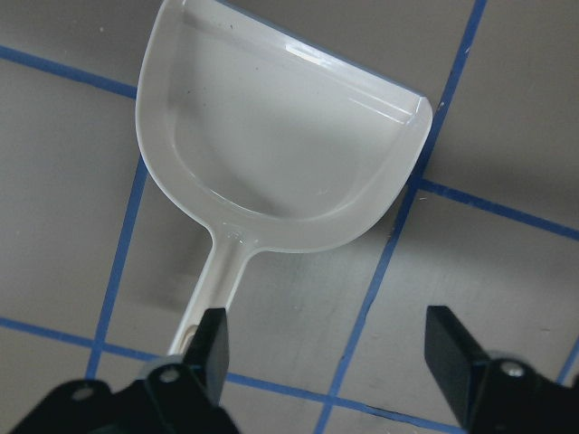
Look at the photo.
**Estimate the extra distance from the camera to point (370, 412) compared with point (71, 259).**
62 mm

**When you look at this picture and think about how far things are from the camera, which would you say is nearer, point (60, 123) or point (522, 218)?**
point (60, 123)

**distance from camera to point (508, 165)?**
397 mm

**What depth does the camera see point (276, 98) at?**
361 mm

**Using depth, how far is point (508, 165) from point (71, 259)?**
413 mm

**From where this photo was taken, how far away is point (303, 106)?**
364 mm

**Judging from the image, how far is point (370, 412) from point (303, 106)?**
321 mm

